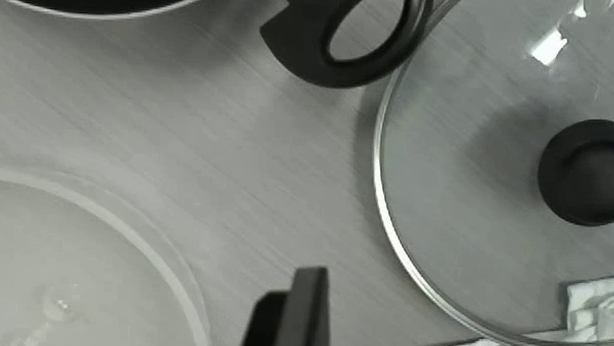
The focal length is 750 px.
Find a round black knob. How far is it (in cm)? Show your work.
Pixel: (594, 168)
Opposite edges: (593, 120), (593, 225)
Apparent size = 225 − 120 = 105 px
True size ≈ 5.6 cm
Distance = focal length × true size / apparent size = 750 × 5.6 / 105 = 40.0 cm
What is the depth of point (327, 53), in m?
0.332
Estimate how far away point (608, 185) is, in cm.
38.7
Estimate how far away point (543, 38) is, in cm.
42.9
